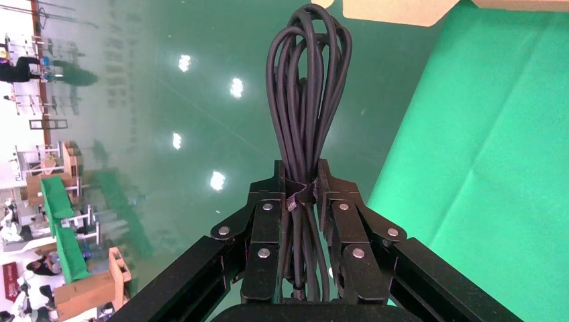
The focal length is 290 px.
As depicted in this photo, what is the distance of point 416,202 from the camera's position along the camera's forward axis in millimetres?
461

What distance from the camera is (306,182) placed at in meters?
0.159

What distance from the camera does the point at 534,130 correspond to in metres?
0.352

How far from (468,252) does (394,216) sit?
0.115 m

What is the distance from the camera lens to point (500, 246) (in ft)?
1.298

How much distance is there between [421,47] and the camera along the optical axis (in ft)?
1.344

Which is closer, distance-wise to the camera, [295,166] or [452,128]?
[295,166]

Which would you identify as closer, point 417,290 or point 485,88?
point 417,290

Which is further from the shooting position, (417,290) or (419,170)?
(419,170)

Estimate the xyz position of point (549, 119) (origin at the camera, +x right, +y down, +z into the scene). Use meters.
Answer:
(0.311, -0.054, 0.341)

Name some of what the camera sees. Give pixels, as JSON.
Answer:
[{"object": "cable", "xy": [307, 80]}]

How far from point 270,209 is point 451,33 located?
0.401m

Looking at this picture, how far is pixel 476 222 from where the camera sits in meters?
0.411

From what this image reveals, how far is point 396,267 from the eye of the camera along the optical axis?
0.103 metres

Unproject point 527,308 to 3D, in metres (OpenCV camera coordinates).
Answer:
(0.324, 0.194, 0.388)

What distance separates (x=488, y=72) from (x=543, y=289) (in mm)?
287

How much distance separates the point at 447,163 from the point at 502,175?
0.067 metres

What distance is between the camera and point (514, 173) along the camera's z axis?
37.2 cm
